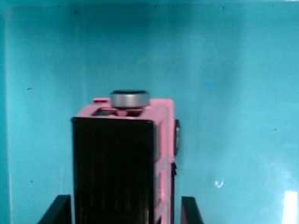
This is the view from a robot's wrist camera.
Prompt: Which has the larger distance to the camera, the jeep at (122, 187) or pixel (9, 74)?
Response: pixel (9, 74)

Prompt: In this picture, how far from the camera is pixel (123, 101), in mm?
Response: 143 mm

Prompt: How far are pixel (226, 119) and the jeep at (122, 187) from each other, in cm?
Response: 8.0 cm

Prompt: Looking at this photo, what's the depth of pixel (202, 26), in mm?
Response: 177 mm

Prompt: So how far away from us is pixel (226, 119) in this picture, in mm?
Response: 182 mm

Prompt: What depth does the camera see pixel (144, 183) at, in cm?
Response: 13.3 cm

